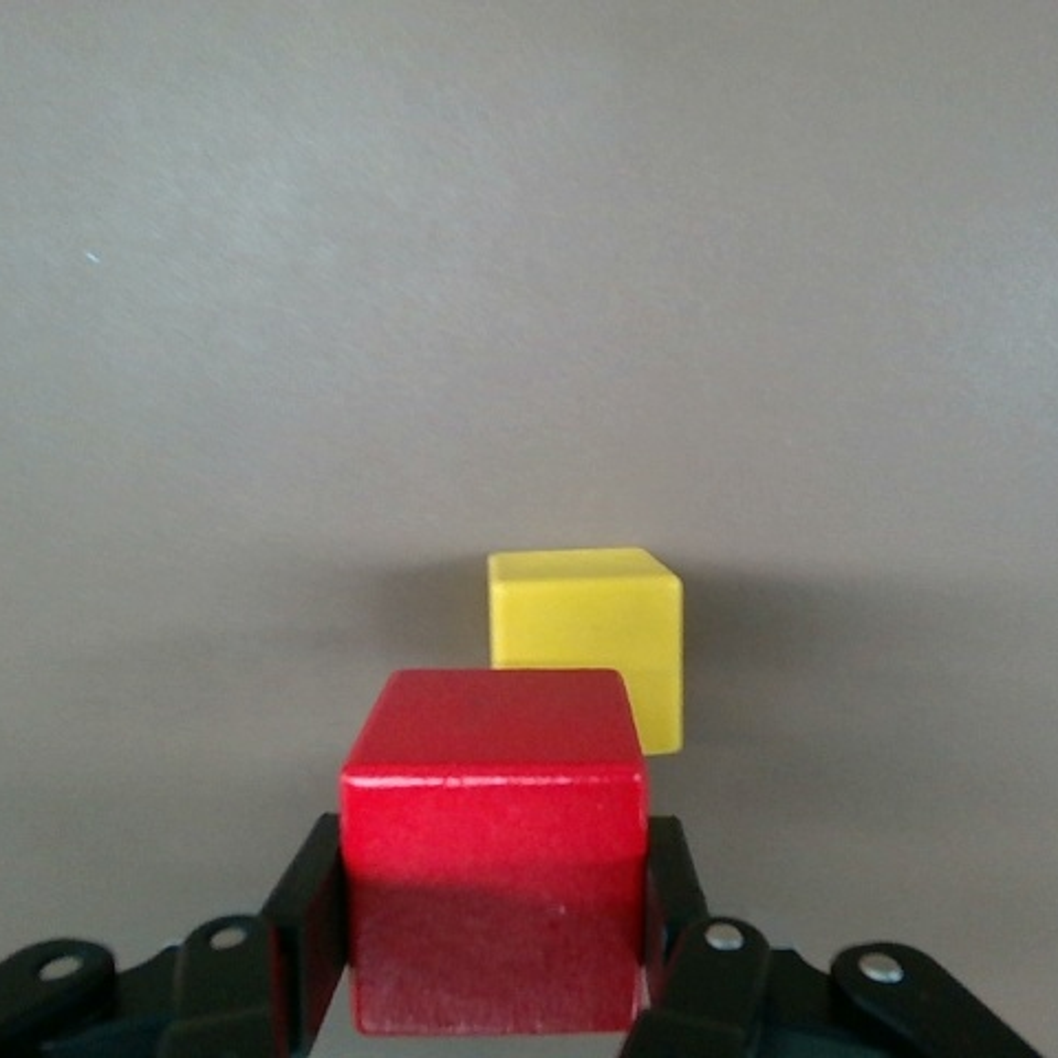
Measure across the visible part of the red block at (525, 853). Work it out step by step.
True span: about 4.9 cm
Edges: (342, 853), (646, 853)
Apparent span = 646 - 342 = 304 px
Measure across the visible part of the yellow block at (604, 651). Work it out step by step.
True span: about 5.1 cm
Edges: (490, 651), (684, 651)
Apparent span = 684 - 490 = 194 px
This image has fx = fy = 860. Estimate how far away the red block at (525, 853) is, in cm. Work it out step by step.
Depth = focal length * true span / apparent span = 860 * 4.9 / 304 = 13.9 cm
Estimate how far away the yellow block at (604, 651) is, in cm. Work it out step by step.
Depth = focal length * true span / apparent span = 860 * 5.1 / 194 = 22.6 cm
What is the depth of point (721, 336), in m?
0.262
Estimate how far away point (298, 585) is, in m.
0.264
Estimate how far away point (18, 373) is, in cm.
24.7
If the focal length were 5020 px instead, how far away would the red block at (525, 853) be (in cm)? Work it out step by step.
Depth = focal length * true span / apparent span = 5020 * 4.9 / 304 = 80.9 cm
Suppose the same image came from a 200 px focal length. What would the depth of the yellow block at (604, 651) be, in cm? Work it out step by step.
Depth = focal length * true span / apparent span = 200 * 5.1 / 194 = 5.3 cm
